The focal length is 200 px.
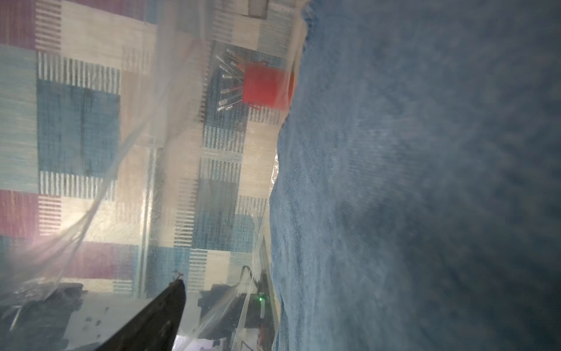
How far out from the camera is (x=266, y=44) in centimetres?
65.7

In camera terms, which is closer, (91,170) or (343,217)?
(343,217)

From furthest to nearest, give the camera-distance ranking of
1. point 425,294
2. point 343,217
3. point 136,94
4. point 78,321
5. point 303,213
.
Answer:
point 136,94 > point 78,321 > point 303,213 > point 343,217 > point 425,294

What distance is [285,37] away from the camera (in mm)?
660

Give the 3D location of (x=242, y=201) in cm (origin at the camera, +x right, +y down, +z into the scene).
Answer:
(-13.1, 9.9, 74.0)

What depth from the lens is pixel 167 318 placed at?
77 millimetres

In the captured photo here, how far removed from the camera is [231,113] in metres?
0.680

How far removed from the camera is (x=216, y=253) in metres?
0.754

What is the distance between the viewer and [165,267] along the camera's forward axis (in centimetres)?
72.8

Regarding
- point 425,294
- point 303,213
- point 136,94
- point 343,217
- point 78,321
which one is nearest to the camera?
point 425,294

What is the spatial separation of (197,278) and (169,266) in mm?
113

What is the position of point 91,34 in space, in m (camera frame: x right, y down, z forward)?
(-0.547, -0.381, 0.575)

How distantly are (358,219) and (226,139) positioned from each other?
65.1cm

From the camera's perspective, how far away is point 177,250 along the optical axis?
727 mm

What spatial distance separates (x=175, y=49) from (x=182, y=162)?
1.090 ft

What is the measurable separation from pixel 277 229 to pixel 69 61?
79.4 centimetres

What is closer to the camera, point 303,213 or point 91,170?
point 303,213

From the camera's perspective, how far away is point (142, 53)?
0.605 m

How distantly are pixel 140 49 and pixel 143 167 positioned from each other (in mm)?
340

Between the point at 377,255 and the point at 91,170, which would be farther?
the point at 91,170

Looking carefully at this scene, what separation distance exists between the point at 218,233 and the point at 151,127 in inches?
16.21

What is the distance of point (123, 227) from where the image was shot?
0.680 meters

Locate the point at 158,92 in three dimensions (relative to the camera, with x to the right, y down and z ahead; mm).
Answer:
(-376, -238, 619)
